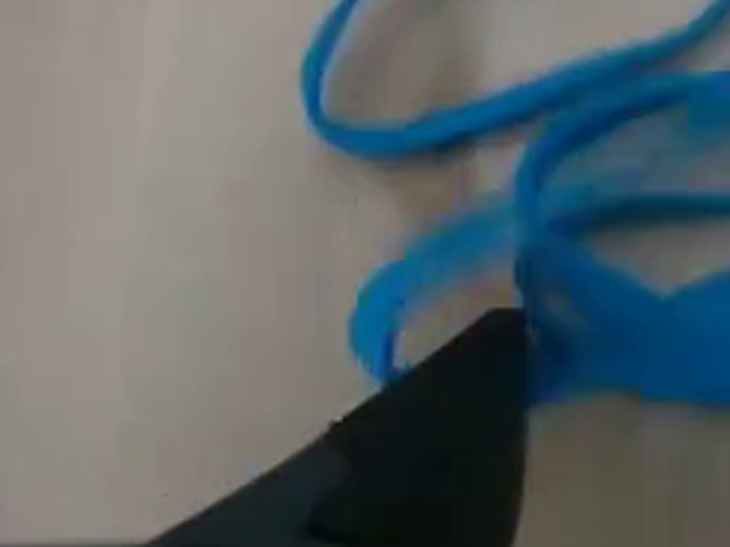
What's the range from the camera to the point at x=574, y=243?
[a] 4 in [b] 2 in [c] 8 in
[a]

Tell me if the point at x=527, y=341 is farther away than the point at x=16, y=31.
[a] Yes [b] No
[b]

Quick one: depth of the point at x=19, y=214?
[a] 5 in [b] 2 in [c] 4 in
[a]

Pick the farther one: the point at x=113, y=326 or the point at x=388, y=450.
[a] the point at x=113, y=326 [b] the point at x=388, y=450
[a]

Distance from the point at x=16, y=31 to the point at x=574, y=243?
[a] 3 in [b] 9 in [c] 5 in
[a]

What distance is the point at x=28, y=57 from the camera at?
[a] 12 in [b] 8 in [c] 5 in
[c]

